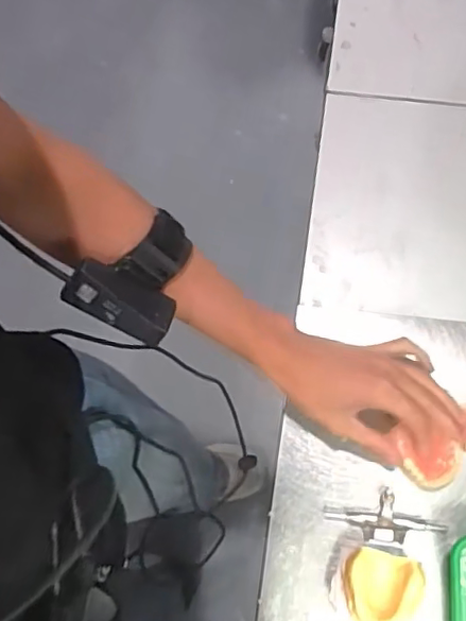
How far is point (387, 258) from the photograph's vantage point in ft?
1.856

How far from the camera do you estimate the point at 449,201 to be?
57.2 centimetres

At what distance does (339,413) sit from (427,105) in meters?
0.348

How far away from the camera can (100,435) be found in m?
0.550

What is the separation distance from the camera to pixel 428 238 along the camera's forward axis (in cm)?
56.7

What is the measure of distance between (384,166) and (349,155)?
1.55 inches

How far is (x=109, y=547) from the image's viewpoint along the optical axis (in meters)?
0.538

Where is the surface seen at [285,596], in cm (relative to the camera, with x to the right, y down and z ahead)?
(4.7, 23.1, 51.2)

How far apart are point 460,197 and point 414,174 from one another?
0.053 meters

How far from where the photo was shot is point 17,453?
1.352ft

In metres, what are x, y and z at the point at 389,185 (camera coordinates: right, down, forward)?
(0.163, -0.132, 0.588)

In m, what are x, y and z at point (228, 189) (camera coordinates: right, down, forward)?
(-0.006, -0.346, 1.654)

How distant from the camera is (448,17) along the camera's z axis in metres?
0.619

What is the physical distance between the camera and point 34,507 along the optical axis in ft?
1.390

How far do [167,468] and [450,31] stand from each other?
2.018 ft

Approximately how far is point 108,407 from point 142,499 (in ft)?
0.592

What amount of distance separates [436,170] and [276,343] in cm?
26.9

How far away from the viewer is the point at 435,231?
0.566 m
